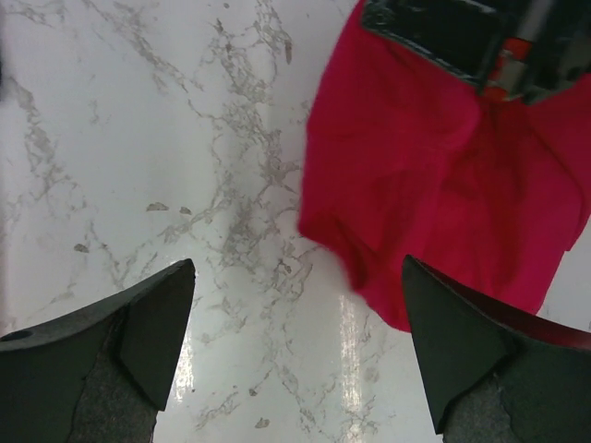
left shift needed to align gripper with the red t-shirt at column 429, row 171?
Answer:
no
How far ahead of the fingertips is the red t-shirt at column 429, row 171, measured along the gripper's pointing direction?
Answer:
around 13.0 centimeters
